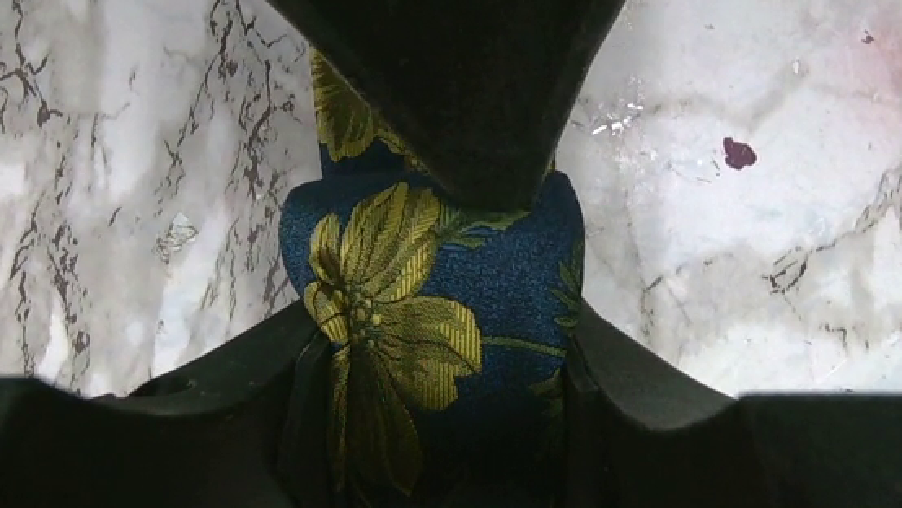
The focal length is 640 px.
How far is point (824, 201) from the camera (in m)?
0.167
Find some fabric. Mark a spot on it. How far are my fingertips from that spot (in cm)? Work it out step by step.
Where the fingertips would meet: pixel (458, 280), depth ≈ 14.9 cm
Fabric: pixel (443, 305), depth ≈ 9.6 cm
Ahead = object depth - fingertip depth = 9.6 - 14.9 = -5.3 cm
Right of the fingertips ≈ 0.0 cm
Down from the fingertips ≈ -0.3 cm
Total distance = √(ahead² + right² + down²) = √((-5.3)² + 0.0² + (-0.3)²) = 5.3 cm
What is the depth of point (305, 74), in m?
0.157
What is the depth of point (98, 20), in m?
0.154
